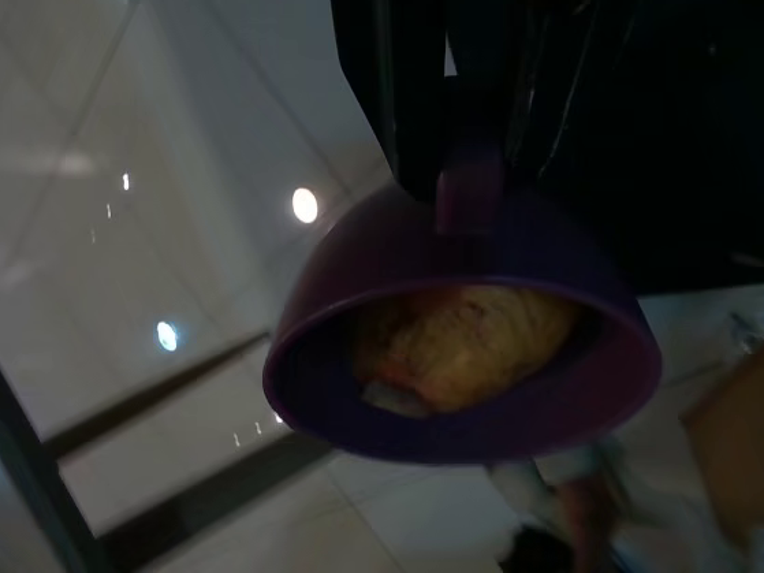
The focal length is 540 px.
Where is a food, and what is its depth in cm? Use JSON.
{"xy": [457, 343], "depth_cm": 14.6}
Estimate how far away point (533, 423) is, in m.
0.19
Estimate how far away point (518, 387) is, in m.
0.20
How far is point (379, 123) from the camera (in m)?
0.07
